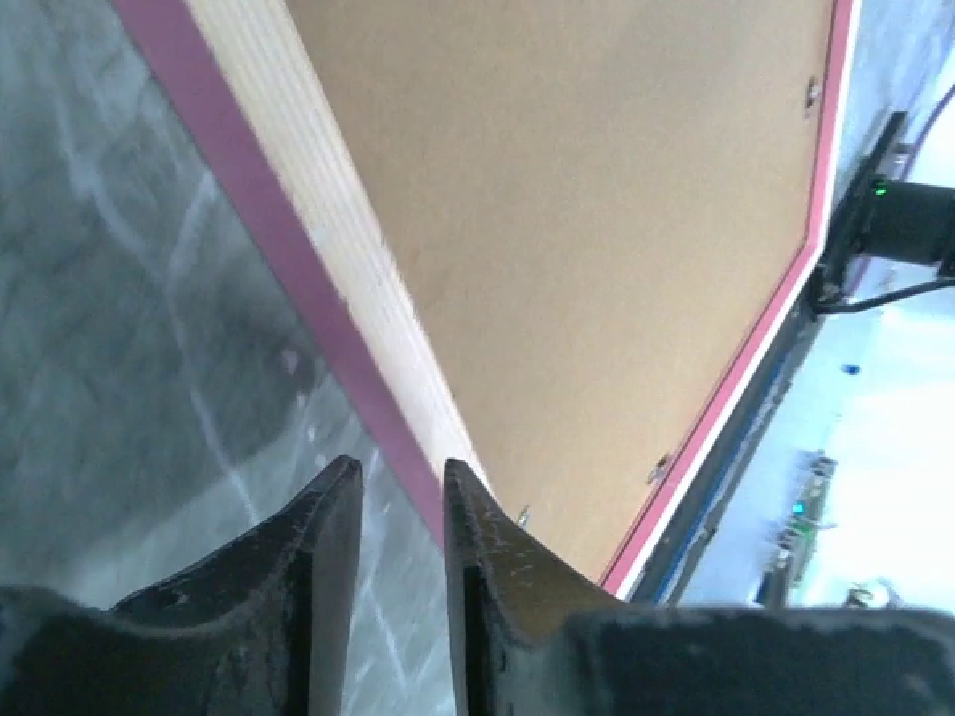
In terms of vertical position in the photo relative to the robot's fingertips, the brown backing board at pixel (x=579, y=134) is further up.
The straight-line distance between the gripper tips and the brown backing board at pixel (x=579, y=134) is 0.115 metres.
